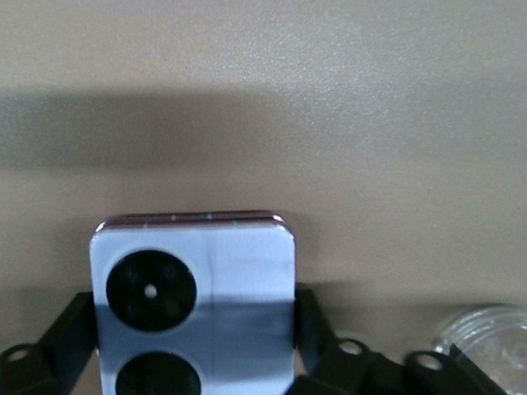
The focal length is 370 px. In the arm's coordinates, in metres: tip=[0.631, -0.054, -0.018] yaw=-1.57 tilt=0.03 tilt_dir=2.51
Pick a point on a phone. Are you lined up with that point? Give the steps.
Phone: at (194, 269)
Where the gripper would land: (195, 300)
Gap right in the image ≈ 0.002 m
Gap up in the image ≈ 0.028 m
Image right, in the arm's axes = (cos(yaw), sin(yaw)) = (cos(-1.57), sin(-1.57)) = (0.001, -1.000)
Image up, in the arm's axes = (-sin(yaw), cos(yaw)) = (1.000, 0.001)
Move = gap right · image right + gap up · image up = 0.002 · (0.001, -1.000) + 0.028 · (1.000, 0.001) = (0.028, -0.002) m
Target = tip + move = (0.631, -0.054) + (0.028, -0.002) = (0.659, -0.056) m
Length of the move = √(0.028² + (-0.002)²) = 0.028 m
Lined up (within 0.02 m)? 0.028 ≥ 0.02, so no
